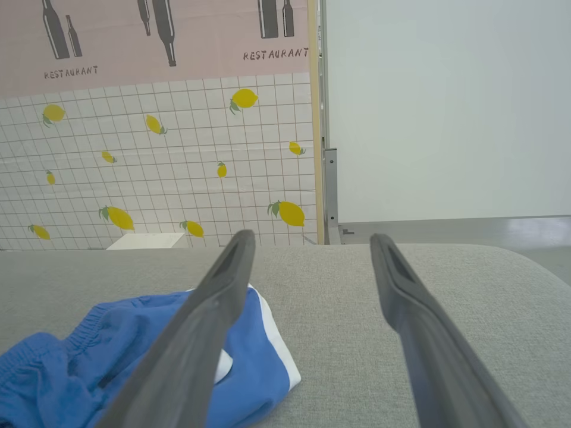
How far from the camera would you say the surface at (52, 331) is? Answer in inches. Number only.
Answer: 12.1
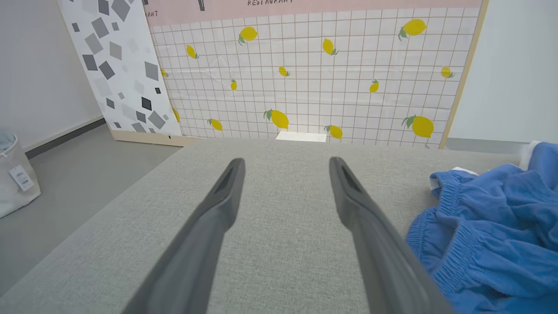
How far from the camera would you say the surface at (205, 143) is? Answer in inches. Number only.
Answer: 20.0
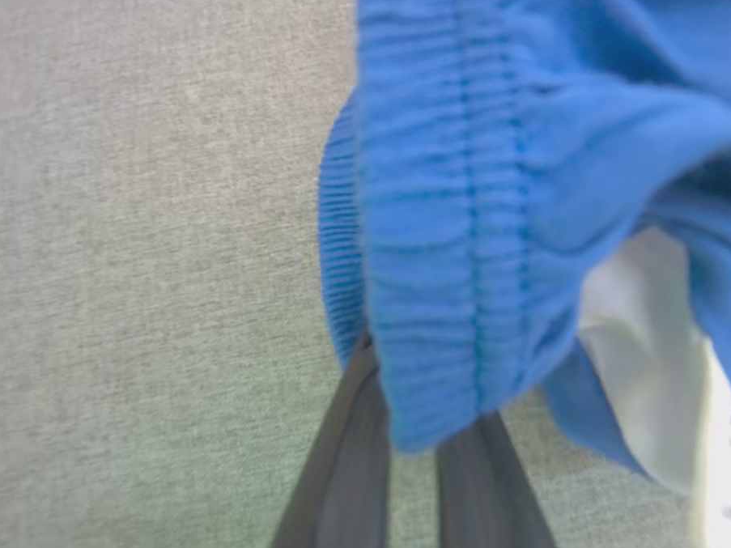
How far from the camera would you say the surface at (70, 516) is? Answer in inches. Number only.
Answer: 4.1
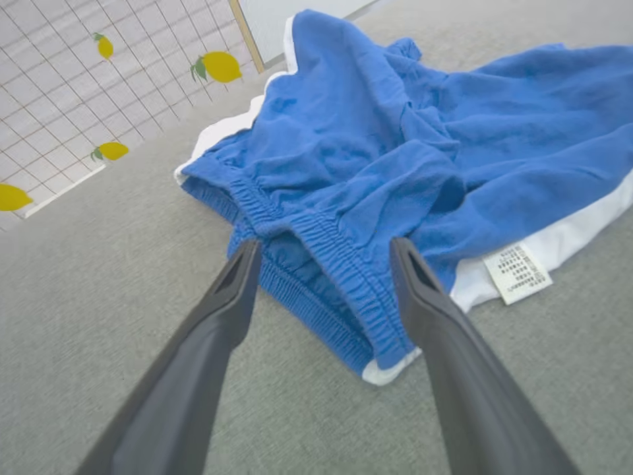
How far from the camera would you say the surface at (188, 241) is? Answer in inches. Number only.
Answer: 8.9
